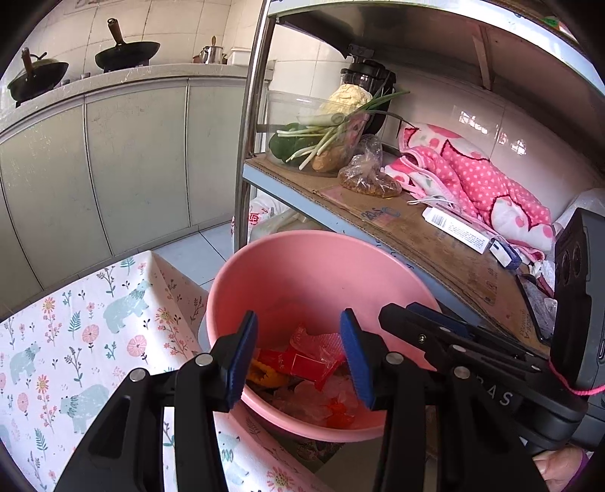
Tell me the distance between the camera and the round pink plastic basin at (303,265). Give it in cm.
28.3 centimetres
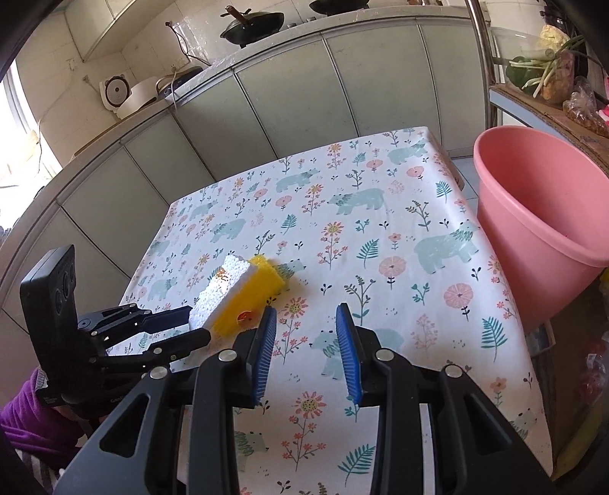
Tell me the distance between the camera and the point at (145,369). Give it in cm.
12.2 centimetres
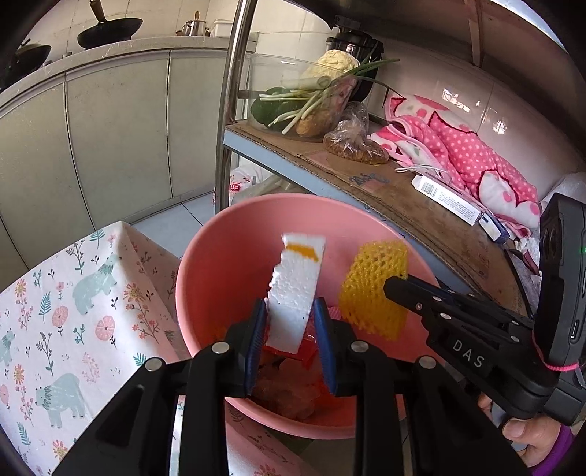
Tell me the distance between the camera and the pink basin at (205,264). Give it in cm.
16.5 centimetres
